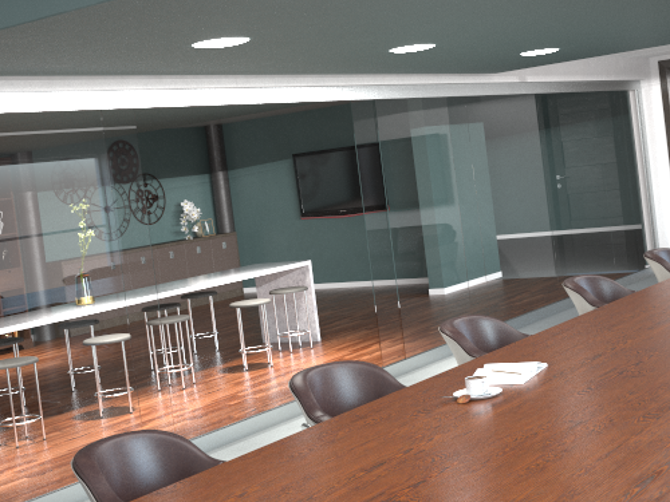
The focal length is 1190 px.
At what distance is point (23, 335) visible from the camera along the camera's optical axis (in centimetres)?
550

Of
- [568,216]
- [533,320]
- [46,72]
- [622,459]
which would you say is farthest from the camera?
[568,216]

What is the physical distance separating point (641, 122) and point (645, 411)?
9.39 m

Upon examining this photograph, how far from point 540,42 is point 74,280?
3080mm

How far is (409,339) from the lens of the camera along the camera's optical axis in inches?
323

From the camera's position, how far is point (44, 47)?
4557 millimetres

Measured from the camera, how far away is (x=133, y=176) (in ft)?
20.2

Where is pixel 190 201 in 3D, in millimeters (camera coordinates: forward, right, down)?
(15134, -1839, -634)

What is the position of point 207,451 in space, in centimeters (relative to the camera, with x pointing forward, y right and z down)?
(645, -69, 108)

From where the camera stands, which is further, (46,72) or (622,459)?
(46,72)

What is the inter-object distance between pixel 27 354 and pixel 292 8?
2.21m

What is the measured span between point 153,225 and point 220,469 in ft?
38.5

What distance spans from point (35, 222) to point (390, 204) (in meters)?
3.10

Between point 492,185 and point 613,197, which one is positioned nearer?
point 492,185

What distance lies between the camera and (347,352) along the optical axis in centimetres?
936

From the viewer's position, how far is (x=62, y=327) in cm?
570

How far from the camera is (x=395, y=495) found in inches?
102

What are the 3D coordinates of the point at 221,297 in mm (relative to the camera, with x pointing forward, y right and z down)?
(14898, -1419, 585)

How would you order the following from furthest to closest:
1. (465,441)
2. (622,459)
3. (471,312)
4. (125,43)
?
(471,312) > (125,43) > (465,441) > (622,459)

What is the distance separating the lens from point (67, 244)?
575 cm

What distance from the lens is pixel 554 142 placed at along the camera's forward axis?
1033 centimetres

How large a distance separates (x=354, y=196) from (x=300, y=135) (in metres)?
1.11
